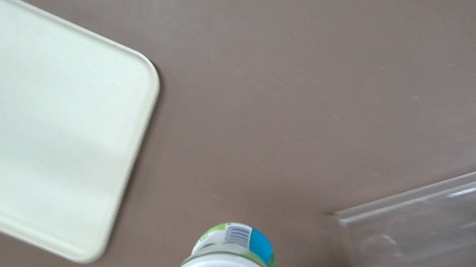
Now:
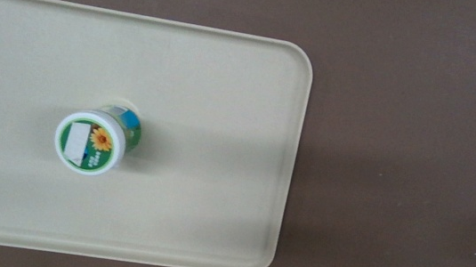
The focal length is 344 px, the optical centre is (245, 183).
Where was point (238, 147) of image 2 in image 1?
[87, 138]
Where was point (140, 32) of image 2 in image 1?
[17, 16]
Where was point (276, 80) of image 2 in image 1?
[130, 86]
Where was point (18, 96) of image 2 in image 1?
out of view
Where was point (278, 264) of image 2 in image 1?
[111, 261]
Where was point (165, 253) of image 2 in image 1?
[7, 221]
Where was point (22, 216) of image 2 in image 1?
out of view
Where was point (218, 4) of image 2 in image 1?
[89, 8]
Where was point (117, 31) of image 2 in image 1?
out of view
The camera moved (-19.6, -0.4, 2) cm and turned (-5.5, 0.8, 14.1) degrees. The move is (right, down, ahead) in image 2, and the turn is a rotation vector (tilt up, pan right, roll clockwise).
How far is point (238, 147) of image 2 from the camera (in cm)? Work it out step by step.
In image 1: (87, 138)
Lens distortion: small
Corrected for the turn = (87, 138) rotated by (5.5, -0.8, -14.1) degrees = (69, 145)
Disparity in x = 69 - 238 = -169 px
Pixels from centre = 69 - 245 = -176 px
Depth = (focal length * move right - pixels from centre * move ahead) / disparity = (344 * (-19.6) - (-176) * 2) / (-169) = (-6742.4 - (-352)) / (-169) = -6390.4 / (-169) = 37.8 cm
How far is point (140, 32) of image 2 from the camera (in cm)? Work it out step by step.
In image 1: (17, 16)
Lens distortion: small
Corrected for the turn = (17, 16) rotated by (5.5, -0.8, -14.1) degrees = (-41, 38)
Disparity in x = -41 - 140 = -181 px
Pixels from centre = -41 - 245 = -286 px
Depth = (focal length * move right - pixels from centre * move ahead) / disparity = (344 * (-19.6) - (-286) * 2) / (-181) = (-6742.4 - (-572)) / (-181) = -6170.4 / (-181) = 34.1 cm
